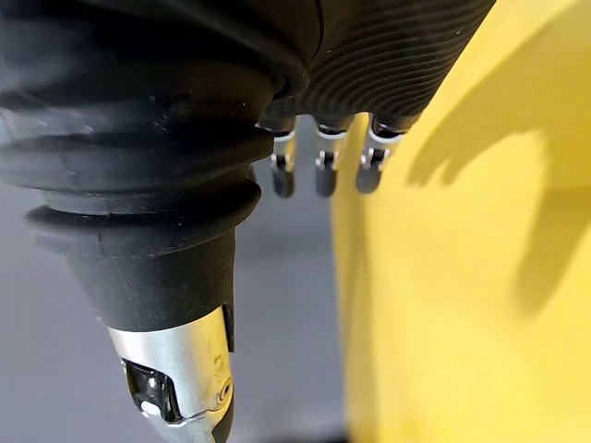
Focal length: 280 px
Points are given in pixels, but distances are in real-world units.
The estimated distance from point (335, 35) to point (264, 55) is 24 millimeters.
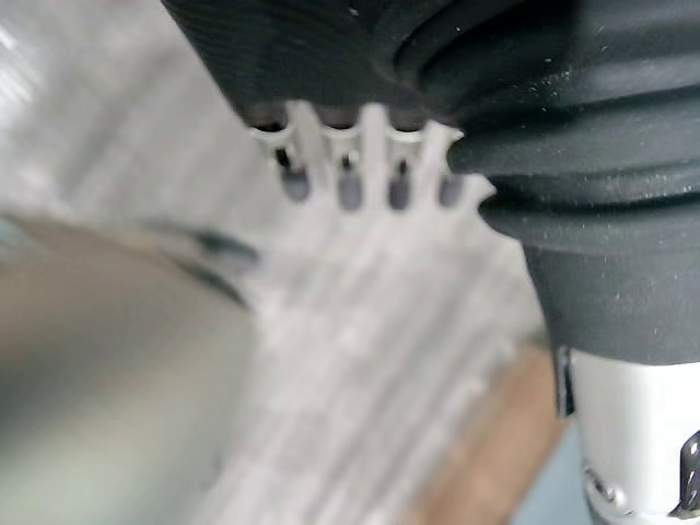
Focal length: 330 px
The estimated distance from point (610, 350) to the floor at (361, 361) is 556 millimeters.
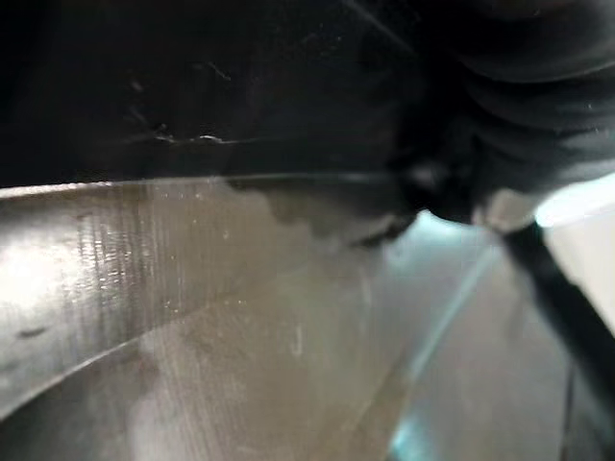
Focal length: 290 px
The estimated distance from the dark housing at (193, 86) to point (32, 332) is 69 millimeters.
